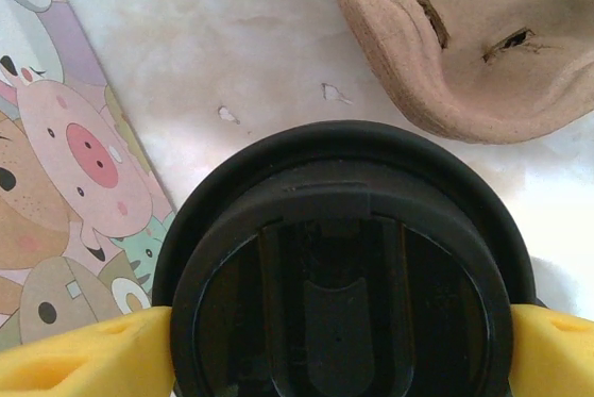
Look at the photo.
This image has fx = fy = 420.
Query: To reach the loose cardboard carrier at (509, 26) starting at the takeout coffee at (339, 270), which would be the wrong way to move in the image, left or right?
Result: left
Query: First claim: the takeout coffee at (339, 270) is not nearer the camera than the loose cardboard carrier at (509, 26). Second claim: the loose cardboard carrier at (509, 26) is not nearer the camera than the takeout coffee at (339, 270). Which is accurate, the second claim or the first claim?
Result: the second claim
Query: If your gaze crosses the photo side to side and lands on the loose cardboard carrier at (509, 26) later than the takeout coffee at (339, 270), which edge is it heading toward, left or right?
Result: right
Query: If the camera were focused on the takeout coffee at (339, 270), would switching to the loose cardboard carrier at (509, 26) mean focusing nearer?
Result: no
